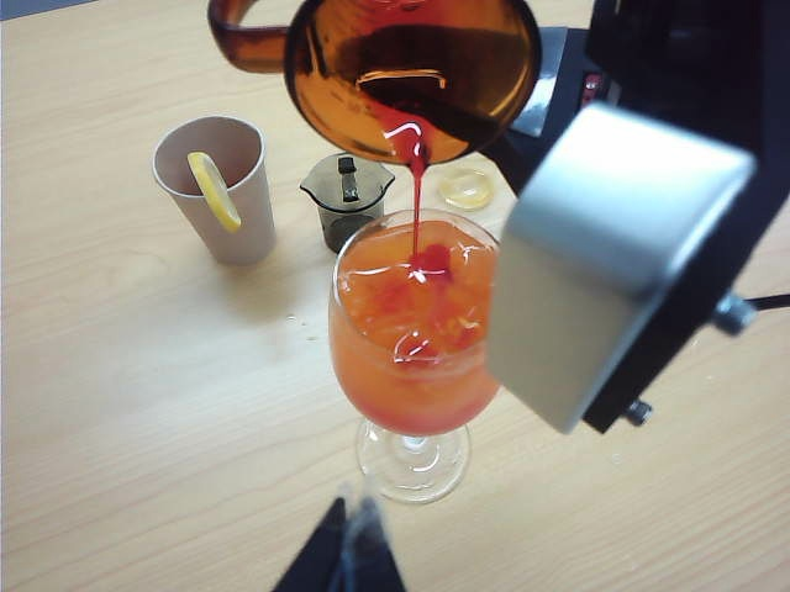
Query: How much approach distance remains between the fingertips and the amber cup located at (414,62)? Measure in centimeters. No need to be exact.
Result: 10 cm.
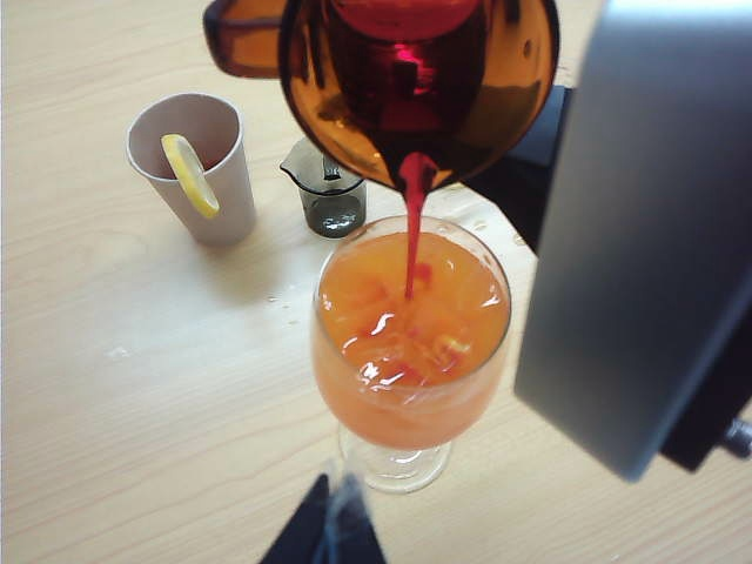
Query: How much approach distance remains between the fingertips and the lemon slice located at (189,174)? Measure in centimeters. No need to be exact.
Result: 23 cm.
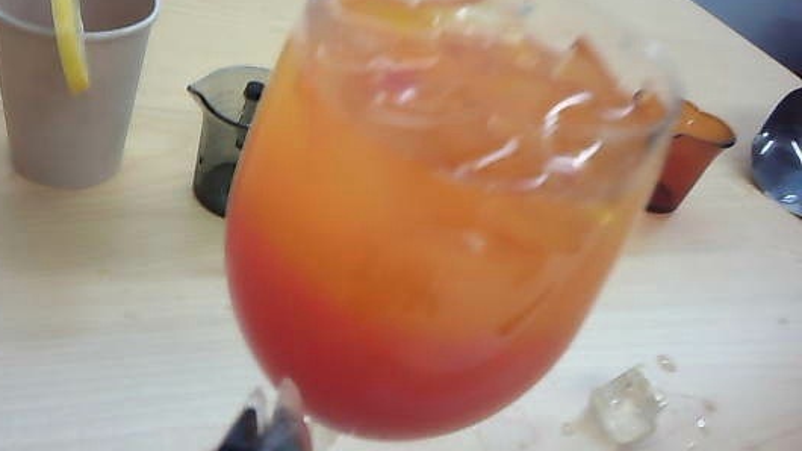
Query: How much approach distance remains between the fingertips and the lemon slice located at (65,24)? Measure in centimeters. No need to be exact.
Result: 18 cm.
